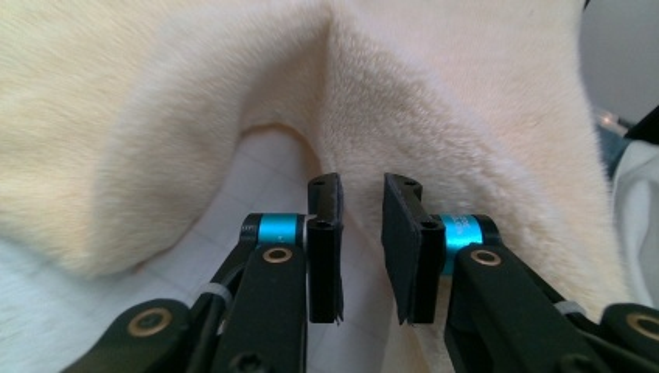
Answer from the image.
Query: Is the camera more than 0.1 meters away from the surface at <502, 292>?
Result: nope
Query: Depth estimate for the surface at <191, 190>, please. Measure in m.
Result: 0.120
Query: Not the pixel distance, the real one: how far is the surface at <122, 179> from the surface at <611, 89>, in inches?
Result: 57.5
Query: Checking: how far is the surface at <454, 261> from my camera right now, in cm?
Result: 7.4
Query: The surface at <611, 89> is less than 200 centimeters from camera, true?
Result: yep
